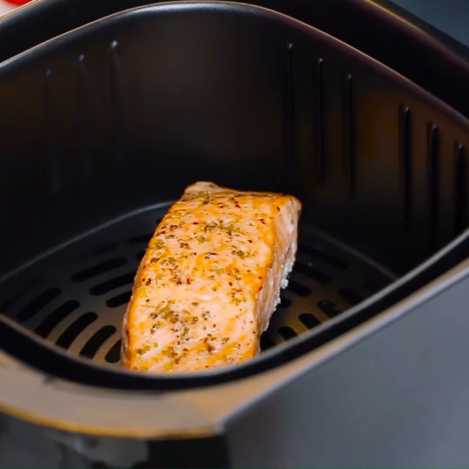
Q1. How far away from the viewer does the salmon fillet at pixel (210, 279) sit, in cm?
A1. 60.2 cm or so.

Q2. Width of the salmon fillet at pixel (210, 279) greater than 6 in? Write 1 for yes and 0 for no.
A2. 0

